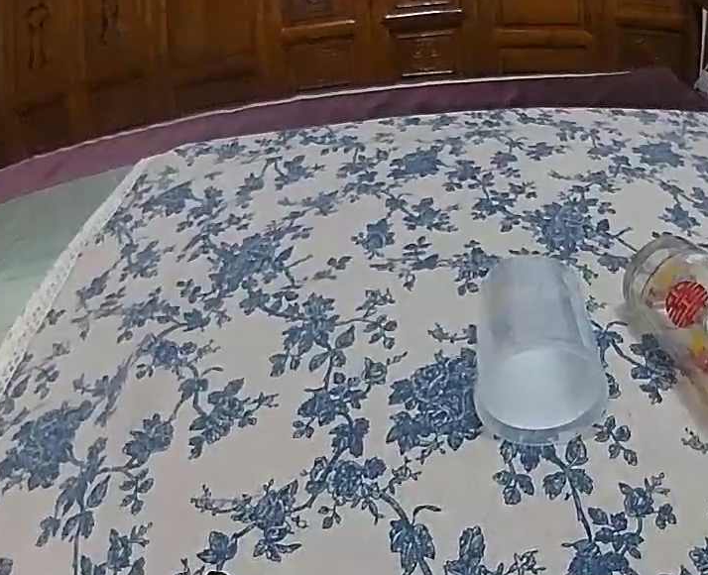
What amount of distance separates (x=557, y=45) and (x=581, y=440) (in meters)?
1.159

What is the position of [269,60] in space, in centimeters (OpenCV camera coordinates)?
(-20.4, -50.0, 128.0)

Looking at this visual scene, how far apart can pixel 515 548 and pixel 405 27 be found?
3.958 feet

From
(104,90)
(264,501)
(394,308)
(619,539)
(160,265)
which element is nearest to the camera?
(619,539)

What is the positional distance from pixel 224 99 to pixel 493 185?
98.2 centimetres

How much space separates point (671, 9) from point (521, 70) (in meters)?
0.378

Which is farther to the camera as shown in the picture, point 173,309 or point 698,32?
point 698,32

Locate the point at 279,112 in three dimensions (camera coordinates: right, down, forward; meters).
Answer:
(-0.155, -0.339, 1.149)

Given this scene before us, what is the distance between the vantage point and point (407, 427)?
0.285m

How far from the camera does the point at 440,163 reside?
54.9 cm

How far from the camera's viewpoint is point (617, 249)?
39.2cm

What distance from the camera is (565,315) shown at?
25.6 centimetres

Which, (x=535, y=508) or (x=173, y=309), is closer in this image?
(x=535, y=508)

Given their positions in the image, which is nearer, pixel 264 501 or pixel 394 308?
pixel 264 501

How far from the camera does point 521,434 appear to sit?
26.9 cm

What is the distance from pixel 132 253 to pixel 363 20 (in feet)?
3.053

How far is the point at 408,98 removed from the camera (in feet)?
3.676

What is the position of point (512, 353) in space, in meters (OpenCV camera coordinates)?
(0.067, 0.028, 0.251)

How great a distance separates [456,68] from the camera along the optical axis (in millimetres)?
1242

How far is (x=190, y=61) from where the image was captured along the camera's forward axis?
1296 mm

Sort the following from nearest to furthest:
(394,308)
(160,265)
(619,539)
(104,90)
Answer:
(619,539), (394,308), (160,265), (104,90)

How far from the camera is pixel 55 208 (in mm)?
650

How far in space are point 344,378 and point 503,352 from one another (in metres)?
0.100
